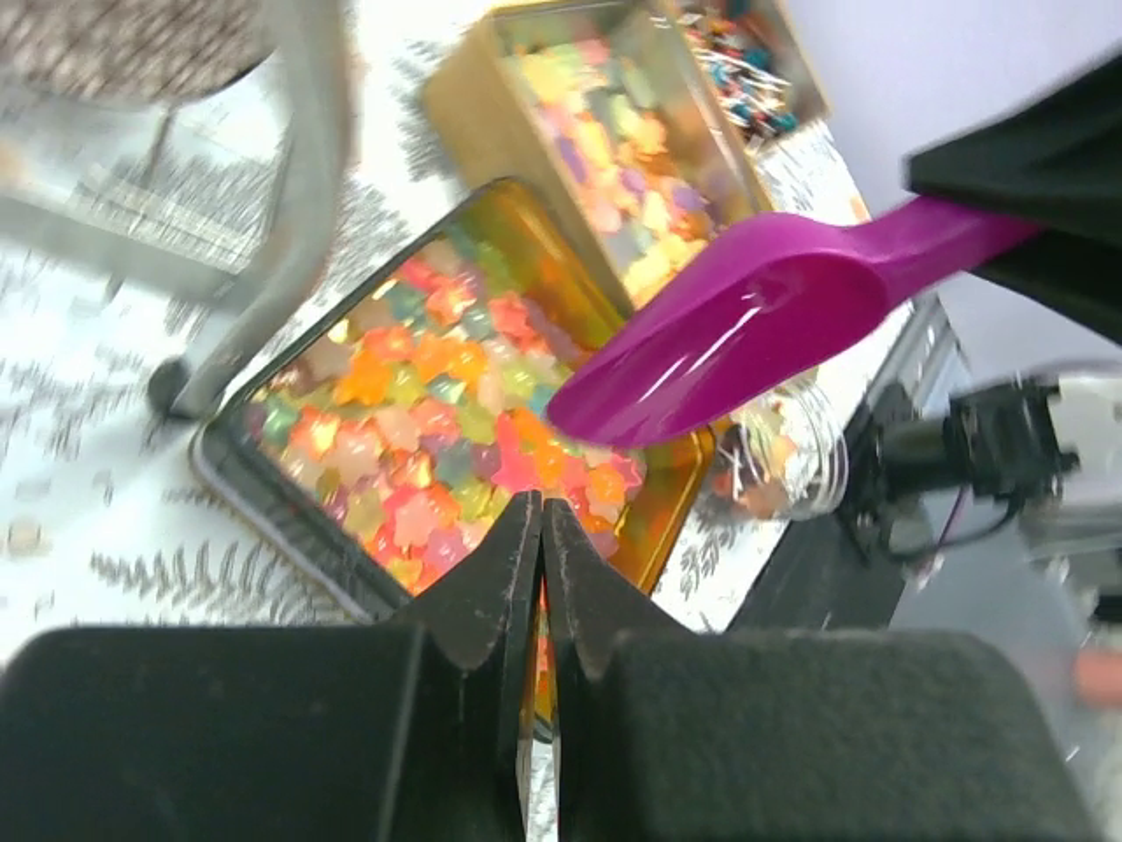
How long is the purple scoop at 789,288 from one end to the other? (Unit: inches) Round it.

6 inches

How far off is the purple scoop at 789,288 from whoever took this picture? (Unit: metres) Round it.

0.22 metres

